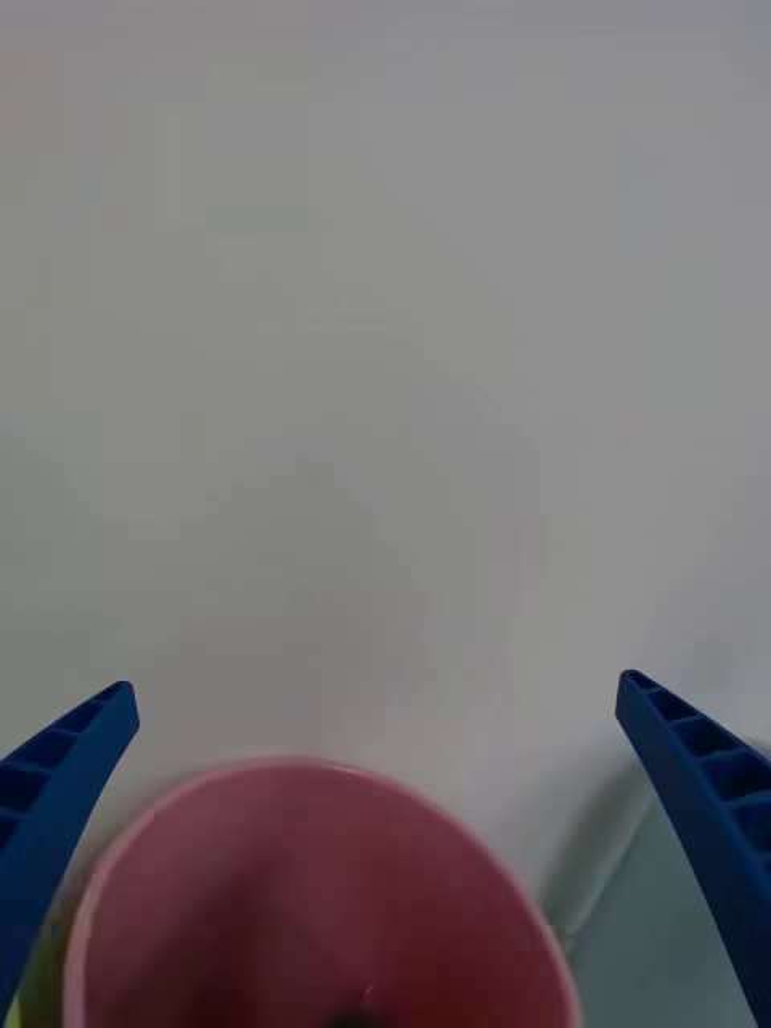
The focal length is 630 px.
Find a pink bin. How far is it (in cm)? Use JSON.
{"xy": [256, 893], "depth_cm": 27.8}
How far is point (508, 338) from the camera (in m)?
0.24
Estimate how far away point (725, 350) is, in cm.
29.8
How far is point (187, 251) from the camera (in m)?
0.18
